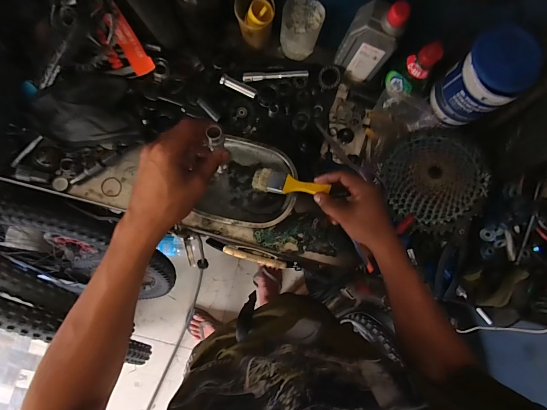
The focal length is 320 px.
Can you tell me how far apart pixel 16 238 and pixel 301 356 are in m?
1.453

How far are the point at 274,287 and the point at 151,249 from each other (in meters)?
1.041

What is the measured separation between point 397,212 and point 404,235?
0.046 meters

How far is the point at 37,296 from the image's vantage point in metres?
0.726

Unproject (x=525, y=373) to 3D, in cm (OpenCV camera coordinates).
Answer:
(66.1, 44.4, 82.0)

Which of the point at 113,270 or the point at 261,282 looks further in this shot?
the point at 261,282

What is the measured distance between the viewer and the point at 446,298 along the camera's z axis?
577 mm

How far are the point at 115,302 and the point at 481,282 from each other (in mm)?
582

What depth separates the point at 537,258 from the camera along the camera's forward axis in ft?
1.833

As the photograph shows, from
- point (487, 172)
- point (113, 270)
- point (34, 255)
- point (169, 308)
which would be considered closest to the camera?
point (113, 270)

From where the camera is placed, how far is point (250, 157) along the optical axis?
1.972ft

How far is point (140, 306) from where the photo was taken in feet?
4.418

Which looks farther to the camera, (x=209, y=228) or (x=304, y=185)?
(x=209, y=228)

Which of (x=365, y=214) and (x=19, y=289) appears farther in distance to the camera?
(x=19, y=289)

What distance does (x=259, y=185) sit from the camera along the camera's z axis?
0.577m

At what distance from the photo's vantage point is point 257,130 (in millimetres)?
616

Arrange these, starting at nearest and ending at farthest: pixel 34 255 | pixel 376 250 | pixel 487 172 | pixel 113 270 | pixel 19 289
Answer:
pixel 113 270 < pixel 376 250 < pixel 487 172 < pixel 19 289 < pixel 34 255

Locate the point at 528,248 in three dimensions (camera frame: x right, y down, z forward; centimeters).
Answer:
(44.9, 7.7, 55.9)

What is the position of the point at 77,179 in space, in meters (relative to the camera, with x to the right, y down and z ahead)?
(-0.350, -0.045, 0.570)

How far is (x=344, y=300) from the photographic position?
1295 mm

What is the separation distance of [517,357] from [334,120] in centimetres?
81.2

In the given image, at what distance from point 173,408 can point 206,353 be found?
185mm

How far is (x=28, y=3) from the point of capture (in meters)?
0.568
